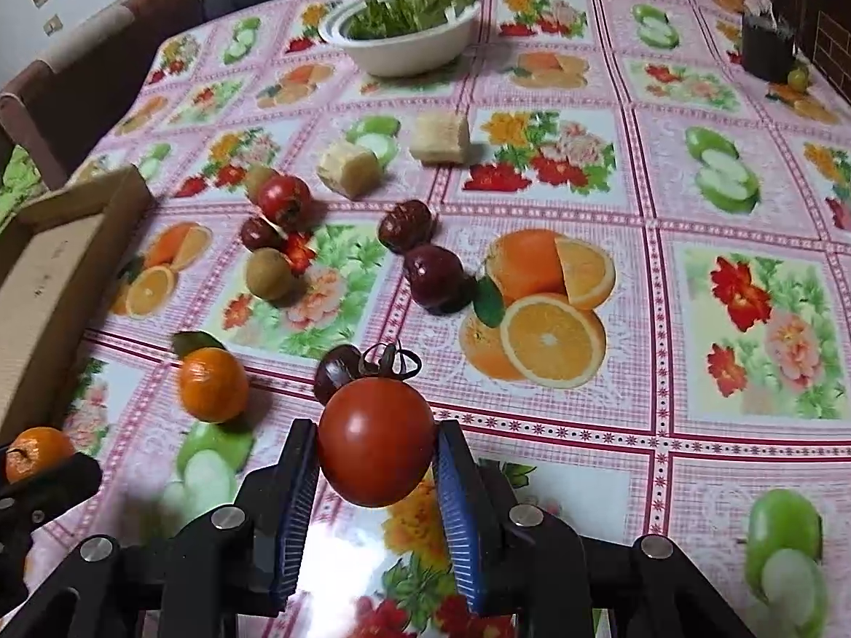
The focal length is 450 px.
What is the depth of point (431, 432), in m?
0.109
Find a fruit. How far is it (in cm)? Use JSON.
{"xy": [552, 342], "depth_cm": 17.9}
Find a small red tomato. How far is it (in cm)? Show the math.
Position in the image: (285, 197)
Edge pixels: (272, 222), (295, 177)
Size in the image = √((295 − 272)² + (222 − 177)²) = 51 px
Physical size ≈ 3.0 cm
Depth = focal length × physical size ÷ size in the image = 450 × 3.0 ÷ 51 = 26.5 cm
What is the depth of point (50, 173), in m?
1.156
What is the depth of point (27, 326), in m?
0.287
